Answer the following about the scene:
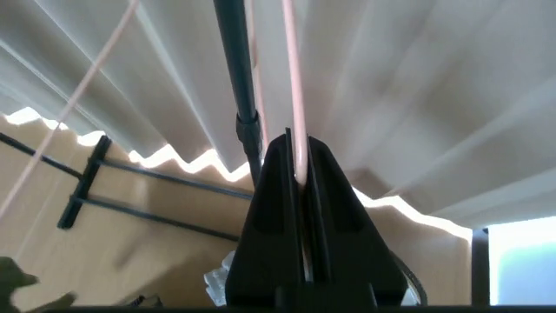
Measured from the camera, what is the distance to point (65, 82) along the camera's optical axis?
64.7 cm

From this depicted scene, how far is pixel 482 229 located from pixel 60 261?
152.9 cm

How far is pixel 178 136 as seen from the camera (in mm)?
908

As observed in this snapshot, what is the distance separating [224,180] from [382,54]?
0.805 m

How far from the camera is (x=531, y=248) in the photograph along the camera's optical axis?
822 millimetres

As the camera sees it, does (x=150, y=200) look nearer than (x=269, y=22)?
No

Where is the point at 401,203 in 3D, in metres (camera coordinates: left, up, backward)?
(-0.500, -0.186, -1.125)

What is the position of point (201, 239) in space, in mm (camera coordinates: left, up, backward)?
(277, -303, -1039)

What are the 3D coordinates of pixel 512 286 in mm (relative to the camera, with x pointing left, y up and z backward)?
(-726, -398, -861)

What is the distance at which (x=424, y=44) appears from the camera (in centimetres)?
41.3

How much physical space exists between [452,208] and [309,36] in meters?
0.839

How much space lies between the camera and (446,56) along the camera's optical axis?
0.428 meters

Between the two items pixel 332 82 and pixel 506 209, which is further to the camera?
pixel 506 209

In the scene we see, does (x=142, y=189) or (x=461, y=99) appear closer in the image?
(x=461, y=99)

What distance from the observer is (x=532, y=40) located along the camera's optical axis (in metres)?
0.377

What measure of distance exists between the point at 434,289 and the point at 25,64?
138.2 centimetres

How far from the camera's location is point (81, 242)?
3.358 feet

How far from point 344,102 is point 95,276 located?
102.8 cm

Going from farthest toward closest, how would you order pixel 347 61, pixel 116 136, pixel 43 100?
pixel 116 136, pixel 43 100, pixel 347 61

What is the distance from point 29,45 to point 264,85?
45.6 centimetres

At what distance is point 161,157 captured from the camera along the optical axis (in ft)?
3.712

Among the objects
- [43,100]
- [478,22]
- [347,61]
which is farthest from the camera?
[43,100]

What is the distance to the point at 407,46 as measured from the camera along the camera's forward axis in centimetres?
42.2
